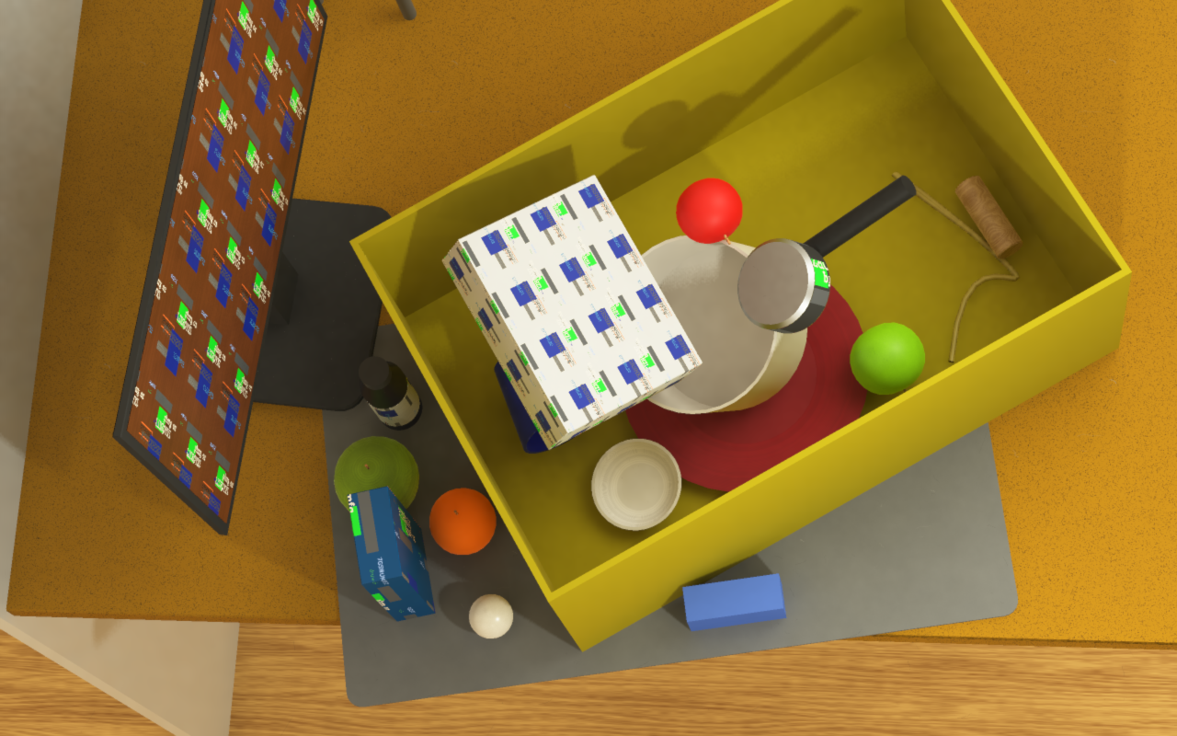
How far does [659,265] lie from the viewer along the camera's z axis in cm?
258.2

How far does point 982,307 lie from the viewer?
2611mm

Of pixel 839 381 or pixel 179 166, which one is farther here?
pixel 839 381

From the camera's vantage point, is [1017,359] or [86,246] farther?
[86,246]

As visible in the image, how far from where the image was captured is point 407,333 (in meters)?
2.451

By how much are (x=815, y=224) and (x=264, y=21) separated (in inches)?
23.17

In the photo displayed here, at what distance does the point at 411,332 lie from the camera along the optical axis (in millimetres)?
2616

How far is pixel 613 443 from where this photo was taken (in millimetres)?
2619

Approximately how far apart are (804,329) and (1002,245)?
0.218m

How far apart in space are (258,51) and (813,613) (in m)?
0.749

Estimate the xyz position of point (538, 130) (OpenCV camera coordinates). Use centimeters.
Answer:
(-5.2, -24.6, 273.9)

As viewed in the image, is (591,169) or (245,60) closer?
(245,60)

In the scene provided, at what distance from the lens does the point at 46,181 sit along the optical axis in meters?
2.756

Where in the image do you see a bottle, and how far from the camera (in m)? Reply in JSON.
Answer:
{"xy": [389, 393], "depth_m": 2.564}

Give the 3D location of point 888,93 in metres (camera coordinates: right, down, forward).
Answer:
(0.305, -0.279, 2.693)

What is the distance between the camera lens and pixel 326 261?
8.900 feet

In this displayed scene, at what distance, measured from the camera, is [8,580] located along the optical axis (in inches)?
104.95

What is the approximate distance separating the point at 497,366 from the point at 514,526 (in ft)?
0.857
